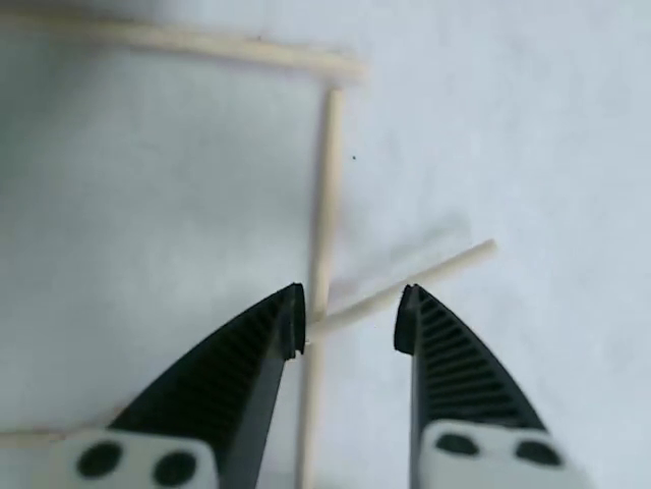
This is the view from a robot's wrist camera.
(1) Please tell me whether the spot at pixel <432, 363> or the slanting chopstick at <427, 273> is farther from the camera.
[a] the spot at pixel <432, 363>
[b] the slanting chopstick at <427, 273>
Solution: [b]
